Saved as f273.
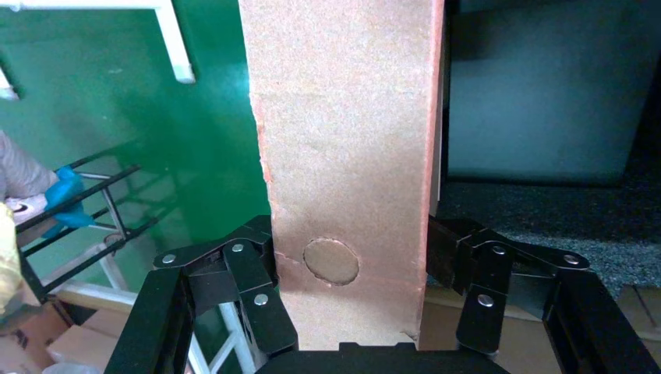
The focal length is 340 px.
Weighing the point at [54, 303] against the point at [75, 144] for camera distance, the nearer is the point at [54, 303].
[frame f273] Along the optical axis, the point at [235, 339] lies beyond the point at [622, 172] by 1104 mm.
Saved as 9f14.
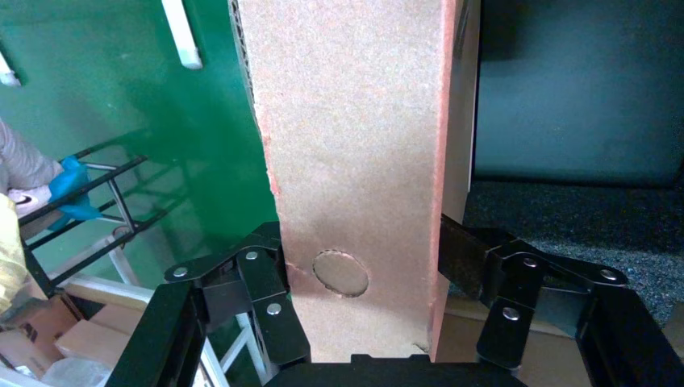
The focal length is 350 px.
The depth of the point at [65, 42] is 1179 mm.
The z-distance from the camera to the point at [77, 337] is 1125 mm.
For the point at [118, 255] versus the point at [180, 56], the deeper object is the point at [118, 255].
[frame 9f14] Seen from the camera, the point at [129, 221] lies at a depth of 1383 mm.
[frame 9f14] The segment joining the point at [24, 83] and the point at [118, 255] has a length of 785 mm.
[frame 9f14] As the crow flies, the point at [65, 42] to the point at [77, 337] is 983 mm.
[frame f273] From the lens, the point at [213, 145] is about 1187 mm away.
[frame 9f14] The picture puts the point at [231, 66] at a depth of 1005 mm.
